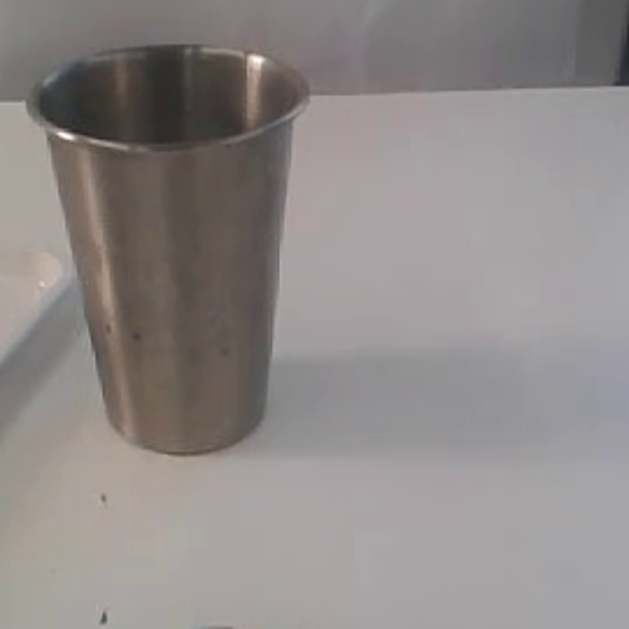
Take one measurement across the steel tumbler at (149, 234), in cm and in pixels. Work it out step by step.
Actual span ≈ 13.5 cm
Edges: (121, 433), (176, 45)
Span in the image = sqrt((176 - 121)^2 + (433 - 45)^2) = 392 px
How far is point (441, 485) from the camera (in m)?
0.40
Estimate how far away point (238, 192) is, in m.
0.34
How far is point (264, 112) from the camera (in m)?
0.38
